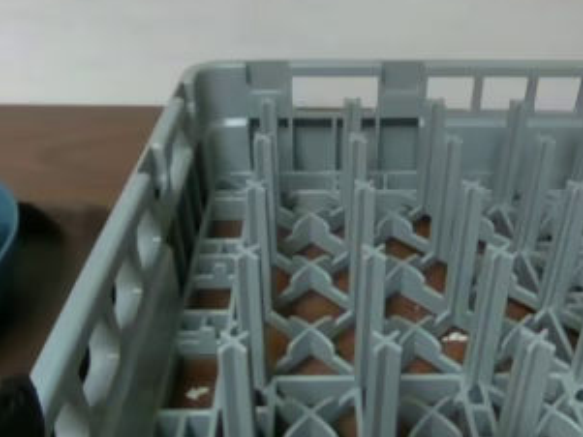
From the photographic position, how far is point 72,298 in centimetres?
22.6

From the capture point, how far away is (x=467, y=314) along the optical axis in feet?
1.116

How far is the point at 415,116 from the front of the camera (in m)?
0.434

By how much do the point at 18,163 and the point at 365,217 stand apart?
0.321m

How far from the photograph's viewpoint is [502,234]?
0.411 m

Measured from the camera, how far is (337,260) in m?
0.380

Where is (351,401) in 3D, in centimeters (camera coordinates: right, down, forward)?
(2.8, 8.4, 29.0)

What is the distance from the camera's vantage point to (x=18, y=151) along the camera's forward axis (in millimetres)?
546

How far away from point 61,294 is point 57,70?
0.306m

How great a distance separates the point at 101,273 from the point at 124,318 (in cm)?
3.6

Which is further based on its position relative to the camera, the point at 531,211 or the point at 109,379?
the point at 531,211

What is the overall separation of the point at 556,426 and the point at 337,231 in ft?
0.616

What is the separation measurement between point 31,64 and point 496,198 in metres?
0.448

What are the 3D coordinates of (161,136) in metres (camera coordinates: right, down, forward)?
(-0.068, -0.044, 0.335)

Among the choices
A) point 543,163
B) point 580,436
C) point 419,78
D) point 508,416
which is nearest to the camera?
point 508,416

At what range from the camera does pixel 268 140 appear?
1.330ft

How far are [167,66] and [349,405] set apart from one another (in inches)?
16.14

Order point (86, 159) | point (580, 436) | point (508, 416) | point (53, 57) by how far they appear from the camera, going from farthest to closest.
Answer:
point (53, 57)
point (86, 159)
point (580, 436)
point (508, 416)

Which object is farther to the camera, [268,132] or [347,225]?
[268,132]

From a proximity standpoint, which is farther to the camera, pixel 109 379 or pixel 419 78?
pixel 419 78

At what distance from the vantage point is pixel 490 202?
0.431 m

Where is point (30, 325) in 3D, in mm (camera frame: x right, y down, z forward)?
(-145, 59, 361)

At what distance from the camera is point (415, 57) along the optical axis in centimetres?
57.1
